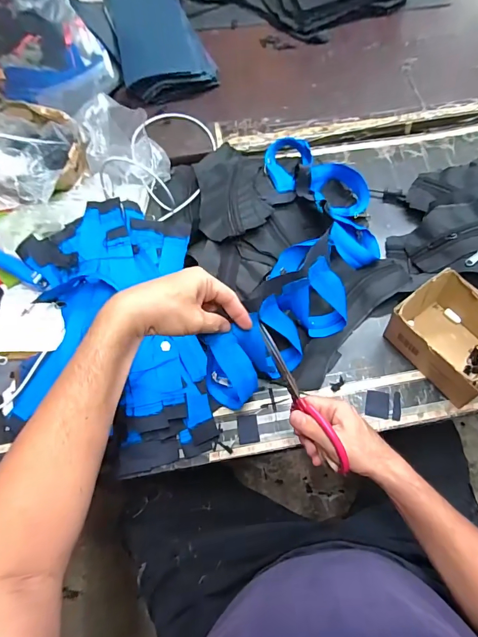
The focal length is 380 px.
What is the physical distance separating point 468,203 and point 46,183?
2.390 ft

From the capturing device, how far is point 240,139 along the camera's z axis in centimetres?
82.6

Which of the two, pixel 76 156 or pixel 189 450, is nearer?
pixel 189 450

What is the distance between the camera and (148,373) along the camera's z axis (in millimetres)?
560

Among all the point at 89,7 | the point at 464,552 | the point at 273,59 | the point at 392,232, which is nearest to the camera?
the point at 464,552

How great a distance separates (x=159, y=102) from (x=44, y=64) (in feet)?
0.681

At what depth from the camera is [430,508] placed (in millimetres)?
371

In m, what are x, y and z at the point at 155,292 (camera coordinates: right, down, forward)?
(-0.081, -0.021, 0.414)

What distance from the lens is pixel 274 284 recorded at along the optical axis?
0.543m

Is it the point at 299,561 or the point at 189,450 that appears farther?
the point at 189,450

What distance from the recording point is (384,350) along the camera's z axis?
56.9cm

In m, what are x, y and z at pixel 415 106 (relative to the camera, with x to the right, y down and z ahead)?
(0.379, -0.434, 0.805)

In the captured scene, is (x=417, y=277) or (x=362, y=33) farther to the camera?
(x=362, y=33)

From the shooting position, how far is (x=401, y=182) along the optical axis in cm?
74.0

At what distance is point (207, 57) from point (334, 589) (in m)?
1.023

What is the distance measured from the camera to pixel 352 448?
401mm

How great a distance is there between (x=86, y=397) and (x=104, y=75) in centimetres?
75.7

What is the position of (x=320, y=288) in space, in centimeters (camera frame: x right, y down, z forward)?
(12.2, -3.8, 53.6)

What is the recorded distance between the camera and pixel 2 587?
11.05 inches

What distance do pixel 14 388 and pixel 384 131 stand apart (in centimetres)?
82.7

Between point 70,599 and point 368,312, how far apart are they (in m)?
1.238

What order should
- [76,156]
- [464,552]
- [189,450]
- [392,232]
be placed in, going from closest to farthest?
[464,552] → [189,450] → [392,232] → [76,156]

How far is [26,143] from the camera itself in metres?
0.751
